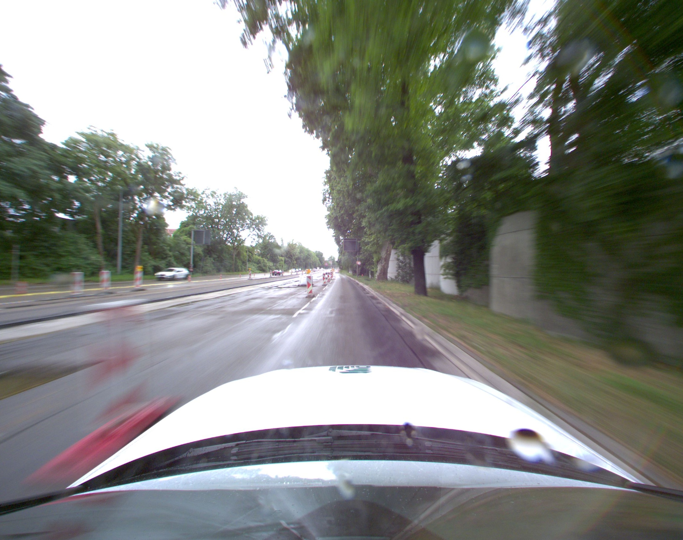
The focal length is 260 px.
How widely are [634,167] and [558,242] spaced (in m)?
2.86

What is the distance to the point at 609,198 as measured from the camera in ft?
14.9

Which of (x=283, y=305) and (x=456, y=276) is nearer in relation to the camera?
(x=283, y=305)

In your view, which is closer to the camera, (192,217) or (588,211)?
(588,211)

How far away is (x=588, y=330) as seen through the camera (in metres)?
6.39

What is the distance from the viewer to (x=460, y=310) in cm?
850

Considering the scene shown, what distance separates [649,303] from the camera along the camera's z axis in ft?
18.5

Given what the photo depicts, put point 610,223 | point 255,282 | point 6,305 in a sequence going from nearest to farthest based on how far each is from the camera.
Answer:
point 610,223 → point 6,305 → point 255,282

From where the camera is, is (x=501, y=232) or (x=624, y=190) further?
(x=501, y=232)

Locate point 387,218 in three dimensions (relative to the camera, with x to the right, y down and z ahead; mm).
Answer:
(2042, -2424, 12617)

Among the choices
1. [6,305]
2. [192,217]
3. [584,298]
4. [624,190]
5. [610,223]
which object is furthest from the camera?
[192,217]

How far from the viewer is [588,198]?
437cm

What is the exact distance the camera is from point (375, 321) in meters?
7.47

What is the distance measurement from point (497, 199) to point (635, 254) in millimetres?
4241

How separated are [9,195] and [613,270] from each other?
30536 millimetres

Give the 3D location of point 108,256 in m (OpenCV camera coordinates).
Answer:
(-28.34, -1.44, 30.48)

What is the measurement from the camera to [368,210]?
46.4 ft

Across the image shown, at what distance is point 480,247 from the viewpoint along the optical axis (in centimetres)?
1259

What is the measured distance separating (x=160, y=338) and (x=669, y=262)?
9.15 m

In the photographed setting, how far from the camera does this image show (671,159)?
3838mm

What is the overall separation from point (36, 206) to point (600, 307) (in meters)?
41.4

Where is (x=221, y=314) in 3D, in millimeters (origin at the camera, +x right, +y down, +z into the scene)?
(-4321, 1582, 8872)

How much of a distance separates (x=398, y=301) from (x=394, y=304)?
94cm
